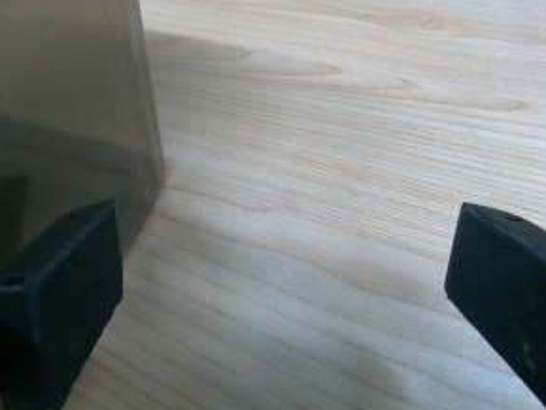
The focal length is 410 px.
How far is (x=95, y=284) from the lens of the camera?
0.260ft

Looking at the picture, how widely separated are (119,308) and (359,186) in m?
0.098

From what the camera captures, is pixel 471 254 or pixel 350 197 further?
pixel 350 197

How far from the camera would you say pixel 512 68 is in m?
0.207

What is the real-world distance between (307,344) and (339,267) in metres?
0.029

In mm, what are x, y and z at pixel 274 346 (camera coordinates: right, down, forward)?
(0, 43, 124)

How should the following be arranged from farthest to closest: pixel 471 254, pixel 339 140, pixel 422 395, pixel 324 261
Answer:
pixel 339 140
pixel 324 261
pixel 422 395
pixel 471 254

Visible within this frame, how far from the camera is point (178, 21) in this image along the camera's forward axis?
0.241 metres

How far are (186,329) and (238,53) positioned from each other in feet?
0.498

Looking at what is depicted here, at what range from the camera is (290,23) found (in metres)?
0.237

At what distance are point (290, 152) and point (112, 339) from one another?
0.325 ft

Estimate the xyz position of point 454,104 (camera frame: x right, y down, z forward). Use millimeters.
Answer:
(81, -45, 191)

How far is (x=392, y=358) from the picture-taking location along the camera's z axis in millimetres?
122

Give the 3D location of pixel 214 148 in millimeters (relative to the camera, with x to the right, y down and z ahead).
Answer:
(-25, -24, 175)

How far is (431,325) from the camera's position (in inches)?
5.04

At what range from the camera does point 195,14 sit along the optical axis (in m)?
0.246

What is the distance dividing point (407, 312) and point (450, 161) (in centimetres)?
7.0

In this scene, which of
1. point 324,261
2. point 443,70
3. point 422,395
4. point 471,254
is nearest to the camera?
point 471,254

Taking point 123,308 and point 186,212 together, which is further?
point 186,212

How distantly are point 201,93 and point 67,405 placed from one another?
14.3 centimetres

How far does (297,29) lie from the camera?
9.17 inches

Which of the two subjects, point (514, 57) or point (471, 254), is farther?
point (514, 57)

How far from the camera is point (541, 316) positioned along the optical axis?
7.2 cm
